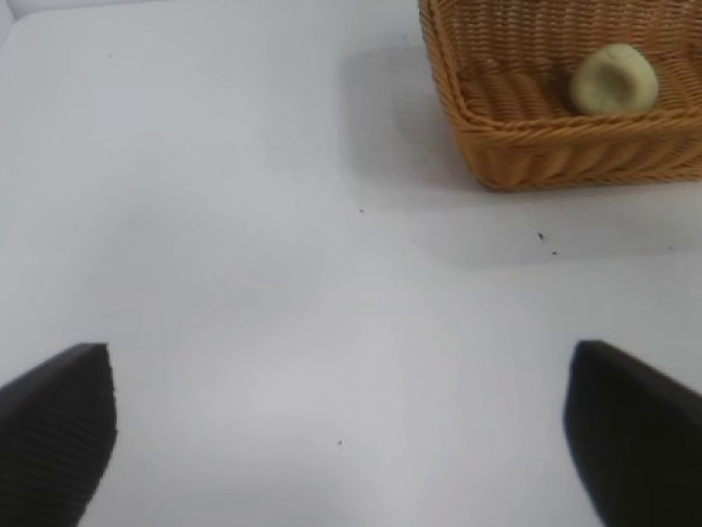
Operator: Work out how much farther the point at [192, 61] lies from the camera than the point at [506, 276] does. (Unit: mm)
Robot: About 142 mm.
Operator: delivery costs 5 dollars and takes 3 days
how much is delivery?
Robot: delivery costs 5 dollars.
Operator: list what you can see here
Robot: wicker basket, pale roundish object, white tabletop, dark gripper fingers
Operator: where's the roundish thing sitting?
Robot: in the wicker basket
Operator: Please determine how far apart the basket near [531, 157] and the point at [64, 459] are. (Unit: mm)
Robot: ~339 mm
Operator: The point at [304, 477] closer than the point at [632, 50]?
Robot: Yes.
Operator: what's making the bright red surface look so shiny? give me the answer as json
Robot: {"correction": "the surface is white, not bright red"}
